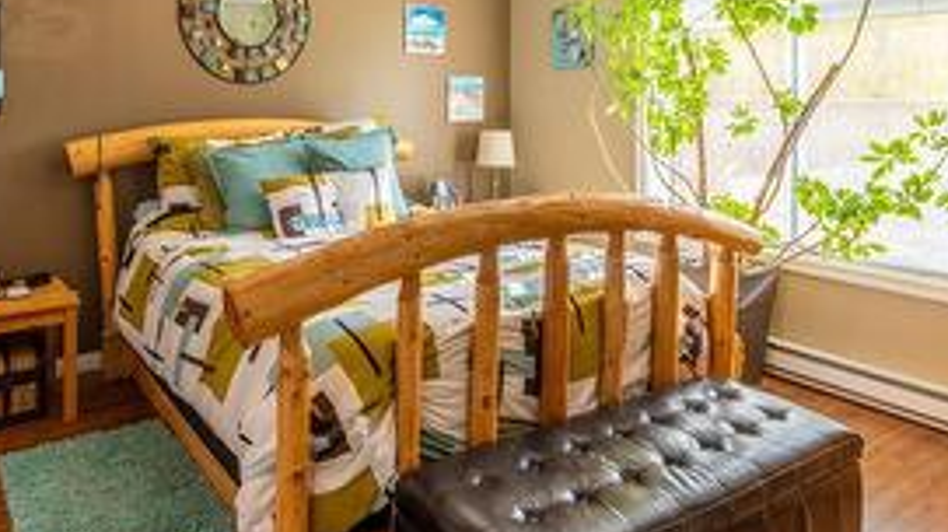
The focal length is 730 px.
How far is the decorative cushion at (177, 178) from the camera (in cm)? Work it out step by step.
Edge pixels: (180, 140), (180, 207)
Physical span ≈ 32.0 cm
Span in the image = 207 − 140 = 67 px
Depth = focal length × physical span / span in the image = 730 × 32.0 / 67 = 348.7 cm
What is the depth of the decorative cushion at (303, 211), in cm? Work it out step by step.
Edge pixels: (267, 206), (340, 206)
Physical span ≈ 31.8 cm
Span in the image = 340 − 267 = 73 px
Depth = focal length × physical span / span in the image = 730 × 31.8 / 73 = 318.0 cm
